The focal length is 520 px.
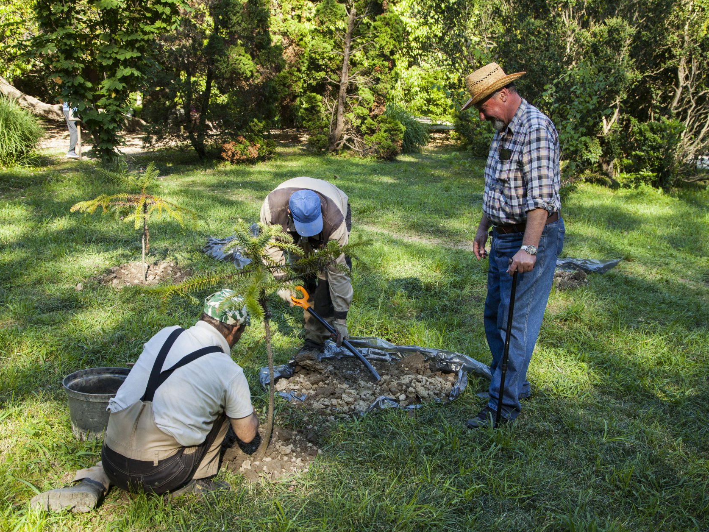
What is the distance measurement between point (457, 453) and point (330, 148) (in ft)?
36.0

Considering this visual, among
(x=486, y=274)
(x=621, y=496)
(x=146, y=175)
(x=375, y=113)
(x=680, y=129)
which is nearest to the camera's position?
(x=621, y=496)

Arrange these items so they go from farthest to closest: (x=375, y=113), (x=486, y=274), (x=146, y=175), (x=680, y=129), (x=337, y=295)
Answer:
(x=375, y=113)
(x=680, y=129)
(x=486, y=274)
(x=146, y=175)
(x=337, y=295)

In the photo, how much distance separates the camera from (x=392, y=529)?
230cm

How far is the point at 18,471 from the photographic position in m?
2.50

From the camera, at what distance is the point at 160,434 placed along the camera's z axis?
7.08 ft

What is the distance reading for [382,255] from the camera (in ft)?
18.7

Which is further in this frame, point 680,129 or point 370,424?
point 680,129

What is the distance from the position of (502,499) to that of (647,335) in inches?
94.5

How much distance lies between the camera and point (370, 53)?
38.8ft

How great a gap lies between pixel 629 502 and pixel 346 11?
11953mm

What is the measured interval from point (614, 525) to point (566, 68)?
794cm

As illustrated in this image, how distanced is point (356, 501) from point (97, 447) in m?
1.39

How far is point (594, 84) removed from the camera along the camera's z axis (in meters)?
7.88

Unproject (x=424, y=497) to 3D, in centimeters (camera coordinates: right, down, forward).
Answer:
(34, 111, 249)

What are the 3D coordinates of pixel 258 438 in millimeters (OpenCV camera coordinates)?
(-528, 949, 2847)

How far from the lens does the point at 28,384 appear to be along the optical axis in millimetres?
3208

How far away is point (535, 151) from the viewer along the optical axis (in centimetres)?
258

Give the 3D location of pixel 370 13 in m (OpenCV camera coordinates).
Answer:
(0.37, -5.94, 12.16)

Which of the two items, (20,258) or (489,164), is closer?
(489,164)

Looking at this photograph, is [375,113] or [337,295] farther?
[375,113]

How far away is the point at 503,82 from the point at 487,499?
81.6 inches

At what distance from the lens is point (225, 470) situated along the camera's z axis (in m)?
2.57
